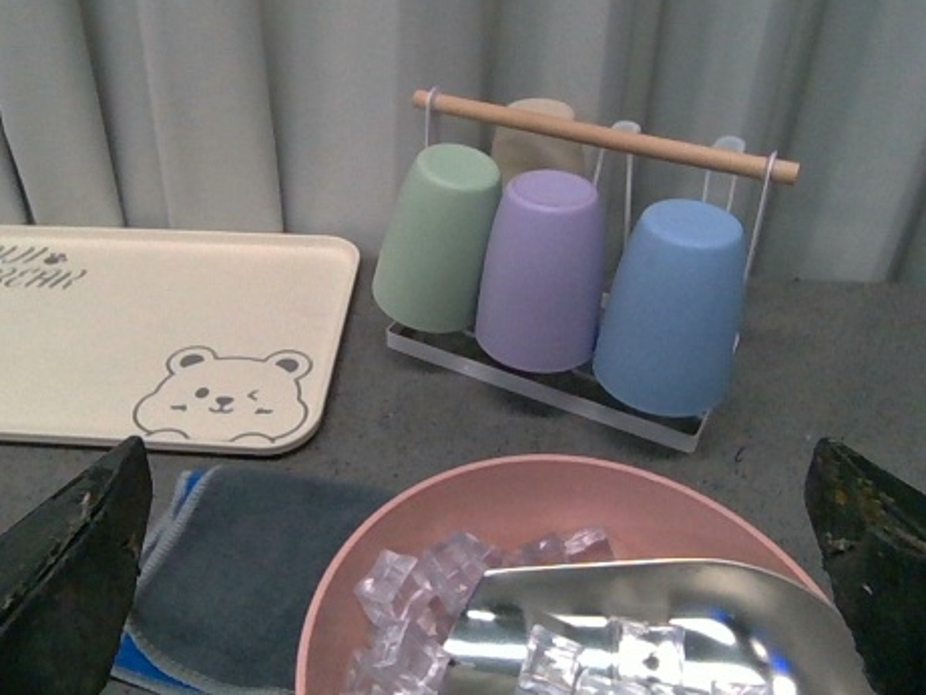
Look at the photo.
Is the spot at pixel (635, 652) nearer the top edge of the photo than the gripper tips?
No.
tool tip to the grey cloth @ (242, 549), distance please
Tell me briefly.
The grey cloth sits 13.9 inches from the gripper's fingertips.
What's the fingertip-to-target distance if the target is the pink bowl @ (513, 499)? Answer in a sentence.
Measured at the fingertips, my distance to the pink bowl is 10.8 inches.
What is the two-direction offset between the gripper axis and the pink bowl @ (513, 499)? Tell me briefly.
Shift 1.7 inches right and 7.7 inches down.
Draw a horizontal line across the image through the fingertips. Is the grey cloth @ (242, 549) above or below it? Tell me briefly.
In the image, the grey cloth @ (242, 549) is below the fingertips.
